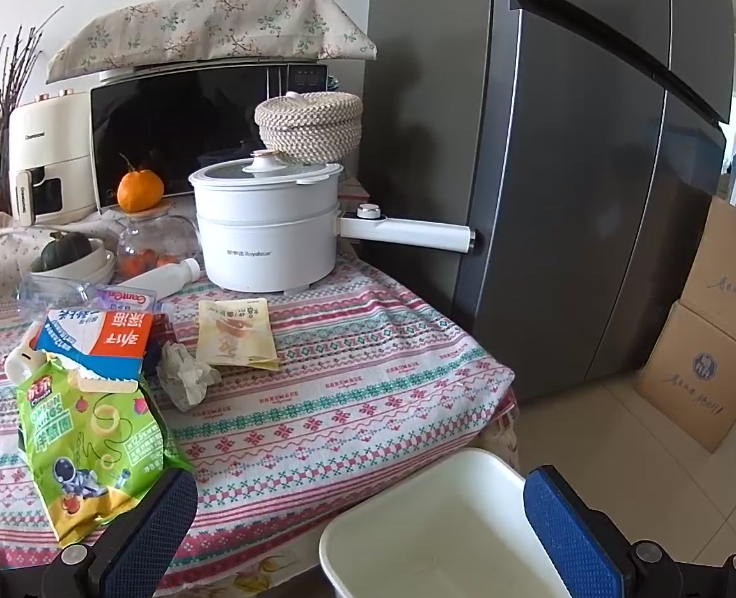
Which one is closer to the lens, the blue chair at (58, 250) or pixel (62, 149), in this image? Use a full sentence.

This image doesn't seem to have a blue chair in it.

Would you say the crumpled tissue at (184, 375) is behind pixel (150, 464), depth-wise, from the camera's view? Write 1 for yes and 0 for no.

1

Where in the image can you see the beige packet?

(235, 333)

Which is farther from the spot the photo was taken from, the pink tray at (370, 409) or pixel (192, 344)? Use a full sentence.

No pink tray in view, so I can't say.

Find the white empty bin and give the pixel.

(443, 573)

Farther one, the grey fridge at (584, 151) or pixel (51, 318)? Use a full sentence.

Of the grey fridge at (584, 151) and pixel (51, 318), the more remote from the camera is the grey fridge at (584, 151).

